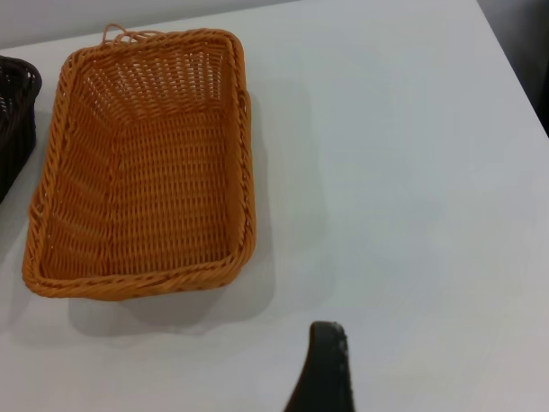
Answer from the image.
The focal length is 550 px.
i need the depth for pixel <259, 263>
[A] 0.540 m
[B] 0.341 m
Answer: A
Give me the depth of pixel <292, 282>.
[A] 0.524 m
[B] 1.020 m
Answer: A
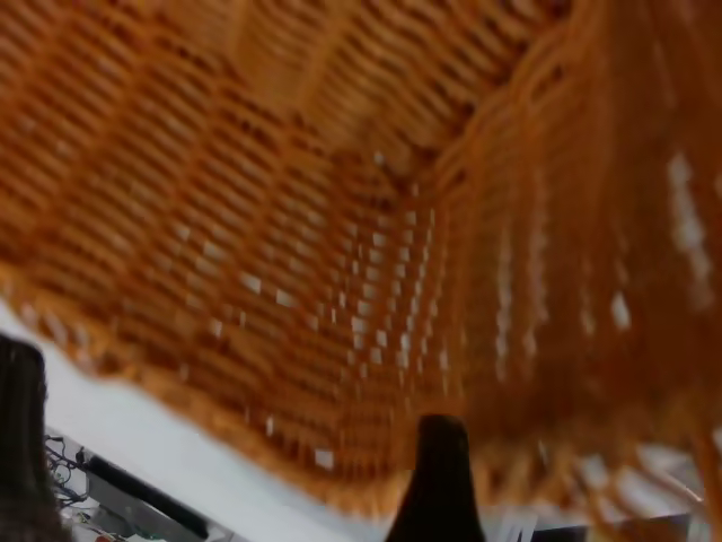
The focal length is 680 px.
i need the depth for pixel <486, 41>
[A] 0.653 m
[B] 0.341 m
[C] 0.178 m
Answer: C
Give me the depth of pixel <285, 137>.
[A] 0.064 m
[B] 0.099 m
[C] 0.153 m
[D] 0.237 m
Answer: D
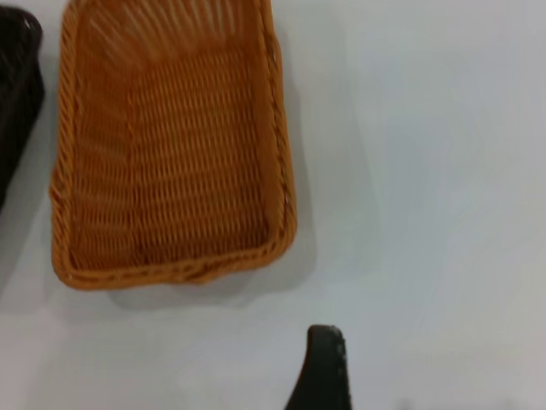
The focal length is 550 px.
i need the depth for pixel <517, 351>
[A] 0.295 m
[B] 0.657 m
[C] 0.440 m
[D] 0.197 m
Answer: C
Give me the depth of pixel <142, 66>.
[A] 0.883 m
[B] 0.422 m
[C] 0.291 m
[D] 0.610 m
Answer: D
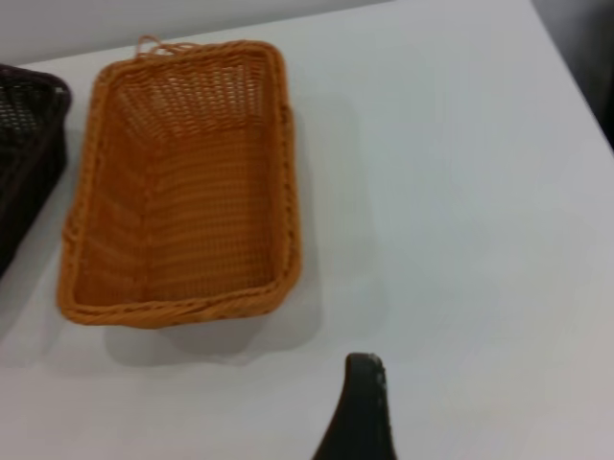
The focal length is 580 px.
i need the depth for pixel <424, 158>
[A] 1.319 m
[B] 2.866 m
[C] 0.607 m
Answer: C
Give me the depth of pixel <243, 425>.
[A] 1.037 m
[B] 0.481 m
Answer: B
